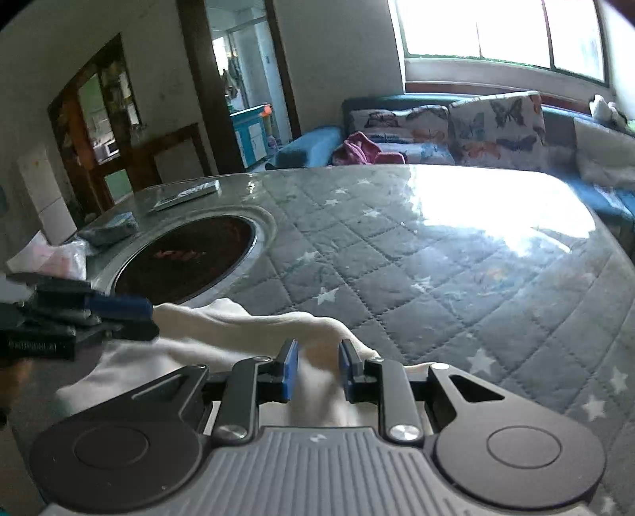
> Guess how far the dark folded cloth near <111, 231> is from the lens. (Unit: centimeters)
48.5 centimeters
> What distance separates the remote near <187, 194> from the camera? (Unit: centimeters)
59.9 centimeters
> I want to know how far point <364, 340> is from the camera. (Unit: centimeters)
22.0 centimeters
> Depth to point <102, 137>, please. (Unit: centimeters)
339.0 centimeters
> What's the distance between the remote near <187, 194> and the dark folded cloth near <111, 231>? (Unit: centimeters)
19.2 centimeters
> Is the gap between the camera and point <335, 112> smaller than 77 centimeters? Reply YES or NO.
NO
